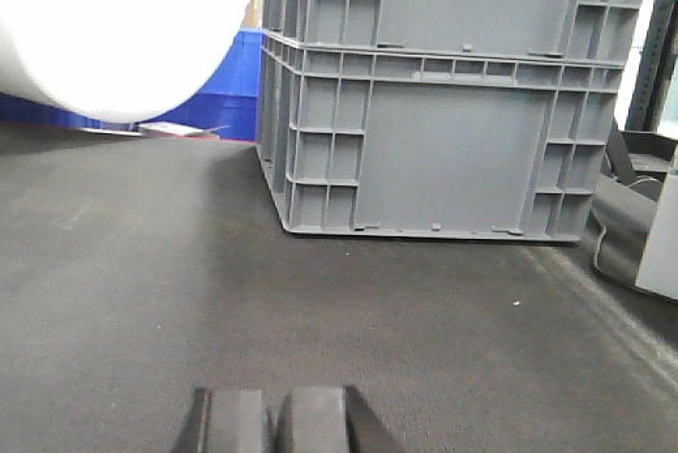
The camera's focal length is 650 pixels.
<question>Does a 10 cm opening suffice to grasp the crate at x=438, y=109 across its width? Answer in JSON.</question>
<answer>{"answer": false}</answer>
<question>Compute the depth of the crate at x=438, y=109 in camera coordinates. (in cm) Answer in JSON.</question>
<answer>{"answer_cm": 80.4}</answer>
